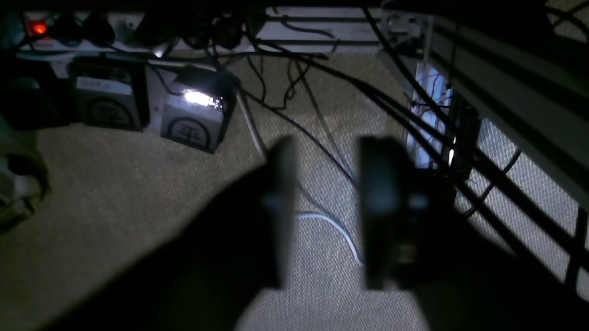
Need depth of pixel <0, 134> from the camera. Give it in inches.
=> 27.1 inches
Depth order question: does the red light at <37, 27> come after pixel <125, 212> going away from the camera?
=> no
the depth at pixel <181, 157>, in inches?
=> 25.9 inches
Looking at this photo, is pixel <21, 235> or pixel <355, 72> farther from where the picture was taken?
=> pixel <21, 235>
